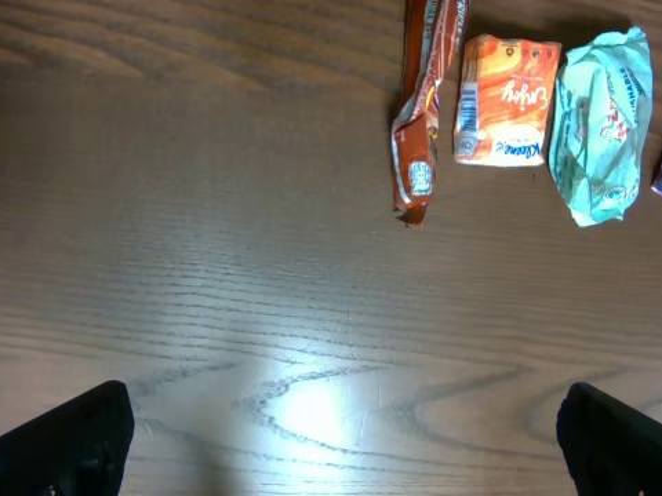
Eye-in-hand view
> Quick one: in the image, is the long orange-brown snack wrapper right of the packet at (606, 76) or left of it?
Left.
> Is the packet more than 8.1 centimeters wide from edge to edge? True or false?
False.
